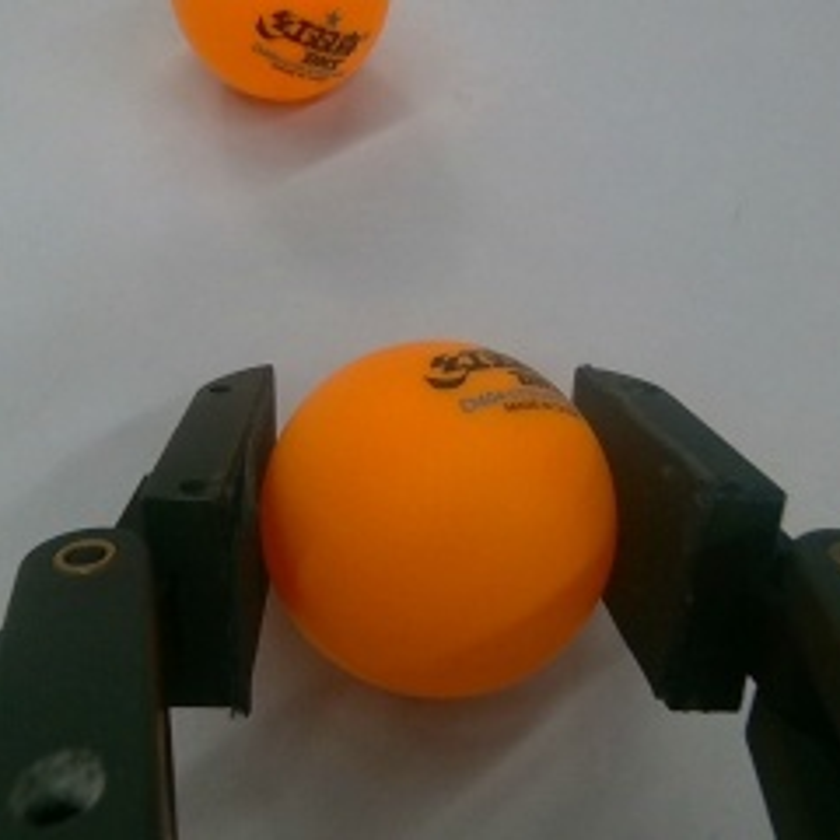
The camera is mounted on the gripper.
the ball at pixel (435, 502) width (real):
1.3 in.
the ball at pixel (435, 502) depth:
2.5 in.
